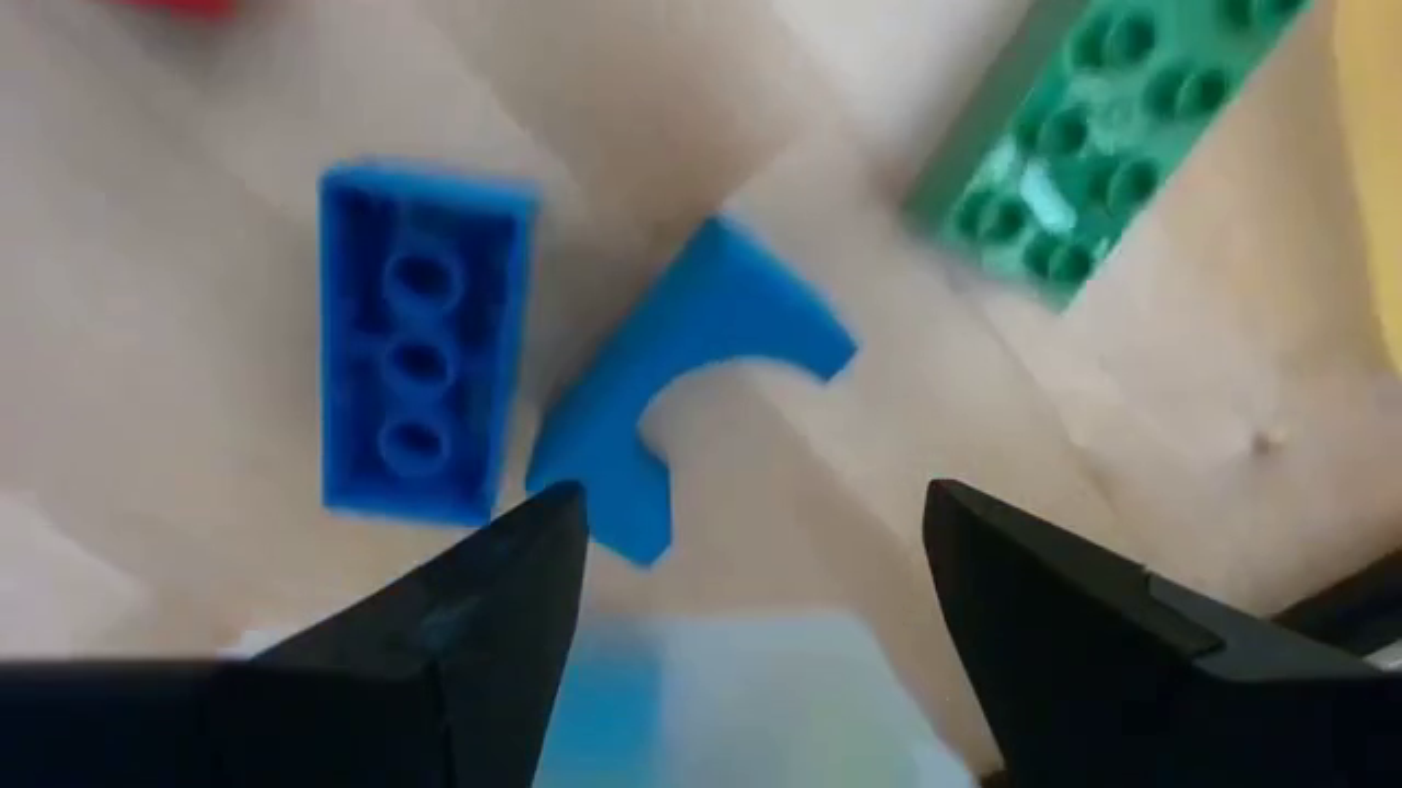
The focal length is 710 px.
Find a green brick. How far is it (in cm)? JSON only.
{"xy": [1118, 75], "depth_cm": 11.5}
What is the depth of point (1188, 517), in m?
0.180
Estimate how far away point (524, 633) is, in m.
0.076
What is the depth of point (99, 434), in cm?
15.4
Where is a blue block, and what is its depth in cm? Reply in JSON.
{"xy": [426, 230], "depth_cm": 12.0}
